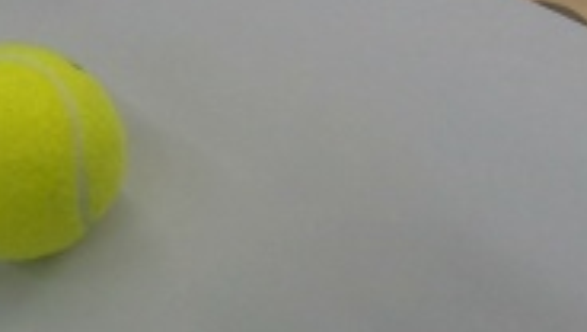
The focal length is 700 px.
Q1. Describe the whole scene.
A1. A fuzzy yellow tennis ball with a pale curved seam rests at the left side of a smooth, light grey surface. The rest of the surface is empty, and its dark edge shows in the top right corner with a bit of brown beyond it.

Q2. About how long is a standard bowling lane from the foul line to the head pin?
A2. About 18 metres (60 feet)

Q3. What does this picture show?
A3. A bright yellow tennis ball sits on a plain grey surface, partly cut off by the edge of the picture.

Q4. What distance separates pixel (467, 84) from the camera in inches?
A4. 12.2 inches

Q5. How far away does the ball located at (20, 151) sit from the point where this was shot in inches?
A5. 7.3 inches

